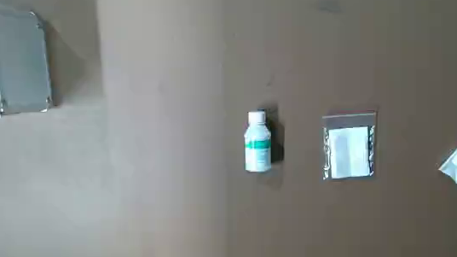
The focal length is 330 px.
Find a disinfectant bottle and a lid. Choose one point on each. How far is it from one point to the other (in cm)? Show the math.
Disinfectant bottle: pixel (257, 135), depth: about 54.9 cm
Lid: pixel (257, 116), depth: about 55.3 cm
Offset in the image plane: about 3.2 cm
Depth offset = 55.3 - 54.9 = 0.4 cm
Distance = sqrt(offset in the image plane^2 + depth offset^2) = sqrt(3.2^2 + 0.4^2) = 3.2 cm
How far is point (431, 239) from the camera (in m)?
0.621
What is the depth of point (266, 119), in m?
0.583
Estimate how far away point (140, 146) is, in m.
0.608
